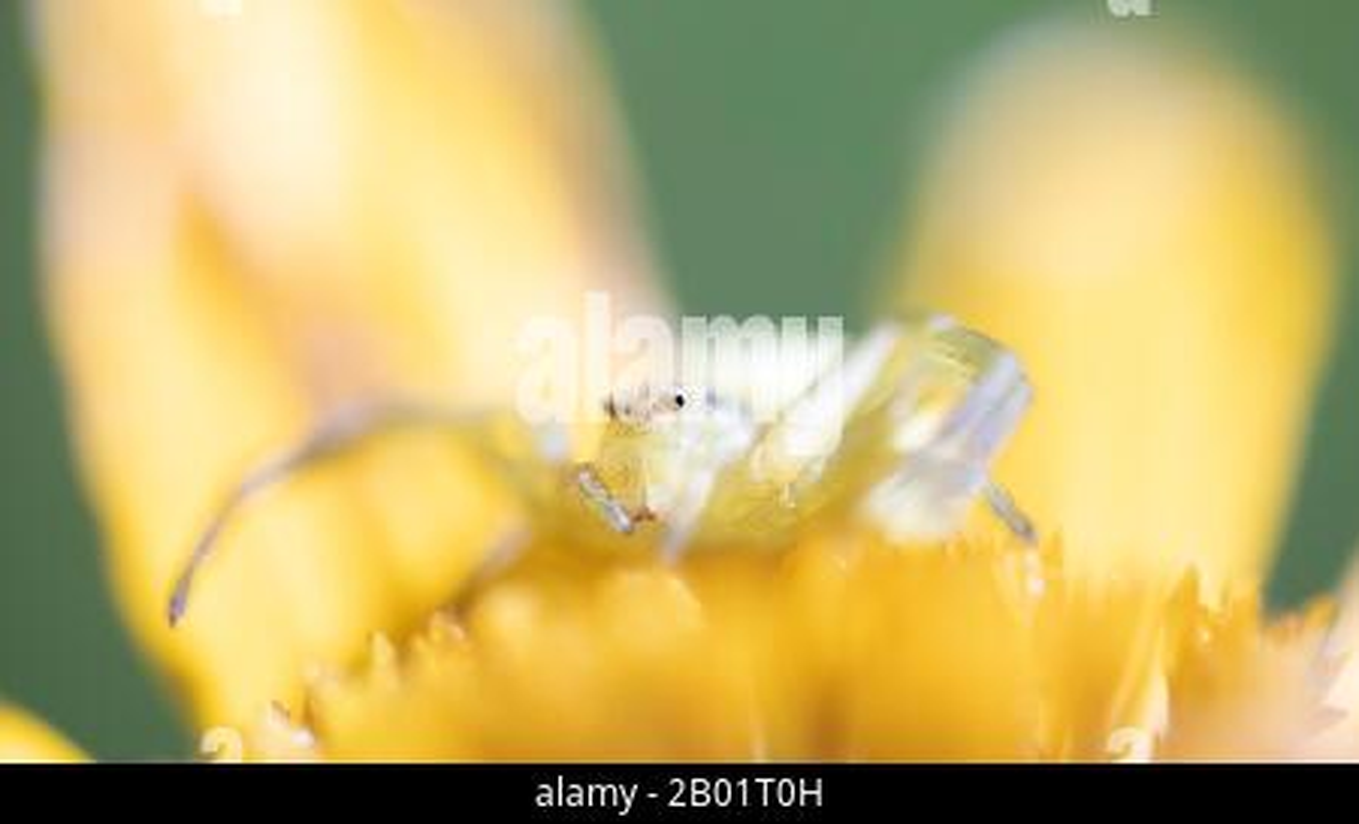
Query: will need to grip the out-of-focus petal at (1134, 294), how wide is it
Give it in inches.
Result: 0.3 inches, roughly.
